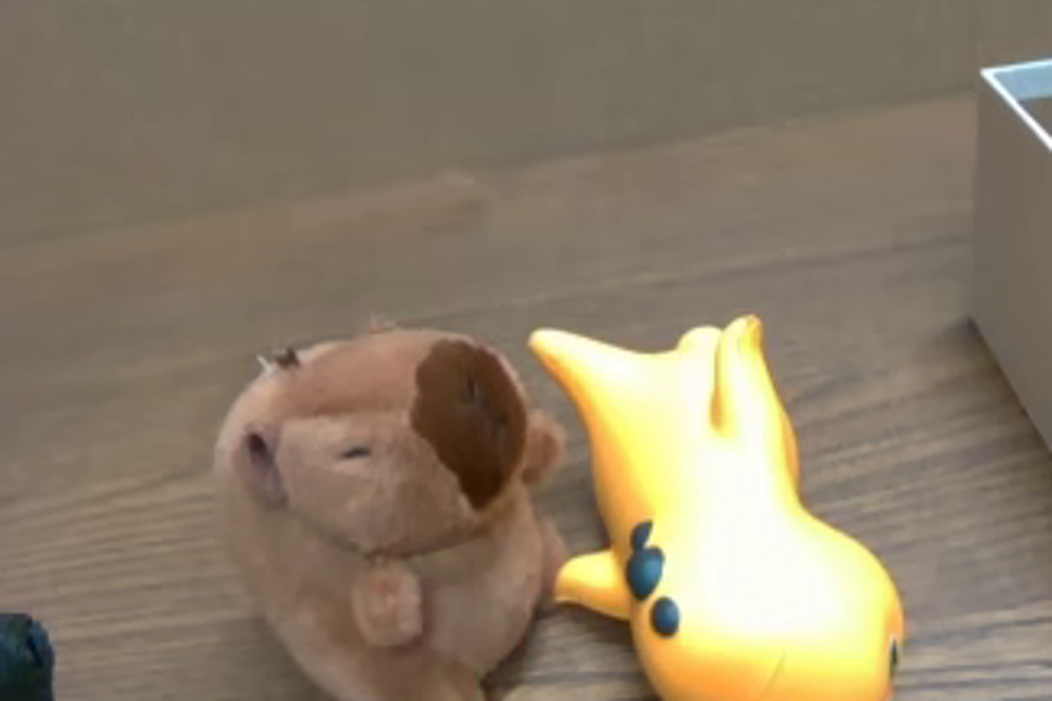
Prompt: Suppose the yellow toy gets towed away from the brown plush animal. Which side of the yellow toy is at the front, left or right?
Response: right

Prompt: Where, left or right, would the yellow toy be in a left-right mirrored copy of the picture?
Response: left

